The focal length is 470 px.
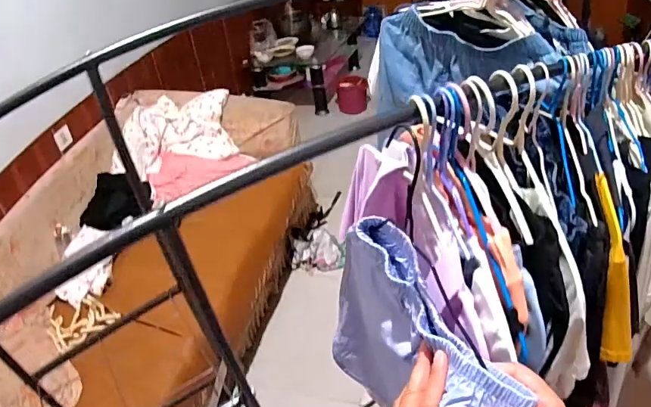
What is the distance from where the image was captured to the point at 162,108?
2.237 metres

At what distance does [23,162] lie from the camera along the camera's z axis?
67.73 inches

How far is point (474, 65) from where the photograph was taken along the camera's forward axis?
0.878 m

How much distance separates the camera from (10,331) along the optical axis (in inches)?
55.92

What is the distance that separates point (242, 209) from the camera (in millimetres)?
1520

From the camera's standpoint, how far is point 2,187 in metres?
1.601
